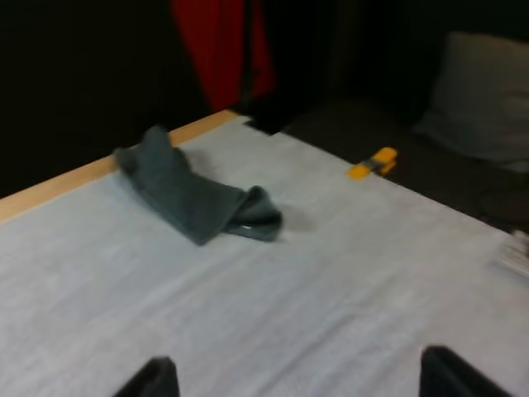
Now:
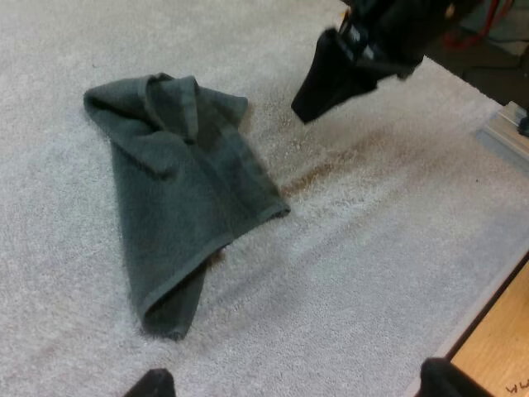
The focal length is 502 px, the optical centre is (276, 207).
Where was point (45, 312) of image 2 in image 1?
out of view
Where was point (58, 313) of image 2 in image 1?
out of view
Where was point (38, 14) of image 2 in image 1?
[85, 211]
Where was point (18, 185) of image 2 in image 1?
[74, 370]
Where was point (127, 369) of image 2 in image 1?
out of view
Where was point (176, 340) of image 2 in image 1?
out of view
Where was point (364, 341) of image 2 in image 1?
out of view
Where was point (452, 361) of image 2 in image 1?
out of view
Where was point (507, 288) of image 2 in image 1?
out of view
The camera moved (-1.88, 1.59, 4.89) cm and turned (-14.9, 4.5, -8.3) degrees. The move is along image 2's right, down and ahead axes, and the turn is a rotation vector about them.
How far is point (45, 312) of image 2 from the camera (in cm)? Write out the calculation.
In image 1: out of view, so can't triangulate
Estimated depth: about 38.3 cm
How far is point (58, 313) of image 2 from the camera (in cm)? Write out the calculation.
In image 1: out of view, so can't triangulate
Estimated depth: about 38.5 cm
